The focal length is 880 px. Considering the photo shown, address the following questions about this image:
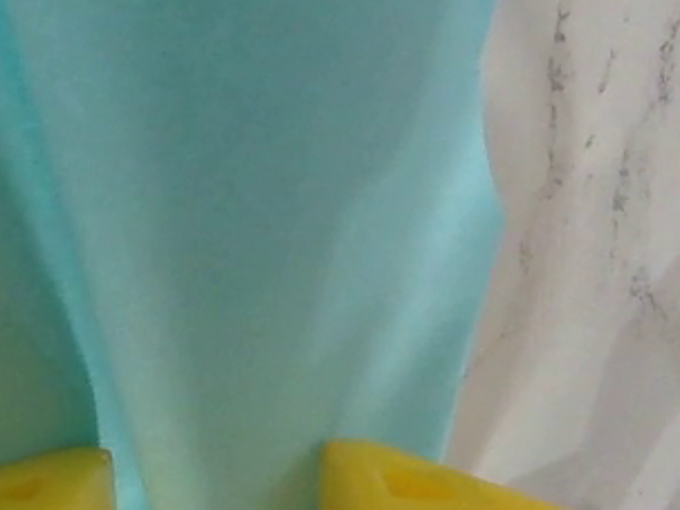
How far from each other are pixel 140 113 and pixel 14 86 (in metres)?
0.01

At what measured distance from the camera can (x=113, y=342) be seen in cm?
8.2

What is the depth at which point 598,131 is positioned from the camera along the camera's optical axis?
5.51 inches

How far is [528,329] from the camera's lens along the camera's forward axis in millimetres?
152

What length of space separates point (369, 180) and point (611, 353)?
10.7 centimetres

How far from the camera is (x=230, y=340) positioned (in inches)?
3.63

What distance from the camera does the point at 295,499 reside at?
111 millimetres

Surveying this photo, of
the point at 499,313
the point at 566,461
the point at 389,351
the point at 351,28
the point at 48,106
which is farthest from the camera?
the point at 566,461

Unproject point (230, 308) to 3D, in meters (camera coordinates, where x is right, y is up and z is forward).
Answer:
(-0.011, -0.005, 0.090)

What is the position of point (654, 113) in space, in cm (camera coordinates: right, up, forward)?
(5.1, 2.3, 15.2)

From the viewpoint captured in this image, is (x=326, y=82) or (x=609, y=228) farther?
(x=609, y=228)

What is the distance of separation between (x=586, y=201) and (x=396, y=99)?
0.204ft

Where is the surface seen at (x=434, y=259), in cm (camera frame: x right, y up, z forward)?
(1.2, 0.0, 11.5)

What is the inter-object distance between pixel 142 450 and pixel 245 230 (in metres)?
0.03

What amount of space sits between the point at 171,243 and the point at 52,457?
0.077 ft

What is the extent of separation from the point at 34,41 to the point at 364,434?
0.235 feet

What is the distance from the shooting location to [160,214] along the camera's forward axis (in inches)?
3.11

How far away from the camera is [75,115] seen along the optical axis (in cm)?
6.8

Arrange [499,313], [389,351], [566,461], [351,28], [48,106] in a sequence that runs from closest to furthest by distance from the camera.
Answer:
[48,106] < [351,28] < [389,351] < [499,313] < [566,461]

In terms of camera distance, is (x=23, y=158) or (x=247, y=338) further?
(x=247, y=338)

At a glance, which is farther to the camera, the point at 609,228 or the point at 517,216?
the point at 609,228

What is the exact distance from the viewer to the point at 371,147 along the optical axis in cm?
9.6

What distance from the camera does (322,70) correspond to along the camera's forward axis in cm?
8.6
